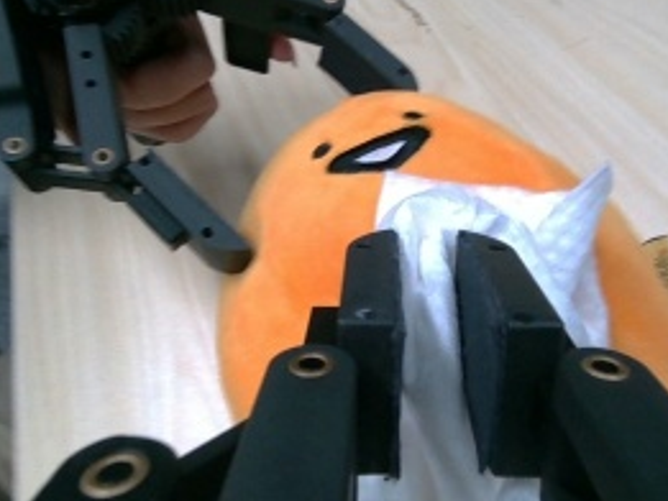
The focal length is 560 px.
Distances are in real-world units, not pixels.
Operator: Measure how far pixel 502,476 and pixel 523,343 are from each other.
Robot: 0.8 inches
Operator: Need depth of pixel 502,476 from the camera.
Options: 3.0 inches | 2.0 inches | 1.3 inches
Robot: 3.0 inches
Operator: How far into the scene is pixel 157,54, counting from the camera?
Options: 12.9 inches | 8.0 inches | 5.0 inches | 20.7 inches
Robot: 8.0 inches
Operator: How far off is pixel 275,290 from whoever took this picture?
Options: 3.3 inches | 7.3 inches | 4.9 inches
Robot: 4.9 inches
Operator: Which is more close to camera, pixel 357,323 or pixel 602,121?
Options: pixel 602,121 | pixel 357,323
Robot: pixel 357,323
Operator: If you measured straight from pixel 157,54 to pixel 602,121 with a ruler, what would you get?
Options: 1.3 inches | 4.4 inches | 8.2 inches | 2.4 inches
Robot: 8.2 inches
